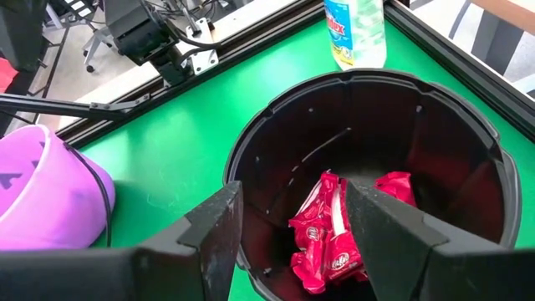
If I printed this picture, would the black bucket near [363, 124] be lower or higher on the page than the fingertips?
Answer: Higher
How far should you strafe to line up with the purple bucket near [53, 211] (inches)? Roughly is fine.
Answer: Left by 11 in
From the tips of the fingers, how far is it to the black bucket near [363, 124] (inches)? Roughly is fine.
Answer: 7 in
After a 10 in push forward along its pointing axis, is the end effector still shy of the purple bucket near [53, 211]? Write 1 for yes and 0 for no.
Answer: 0
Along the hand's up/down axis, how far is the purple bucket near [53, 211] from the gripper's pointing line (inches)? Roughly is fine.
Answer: Down by 5 in
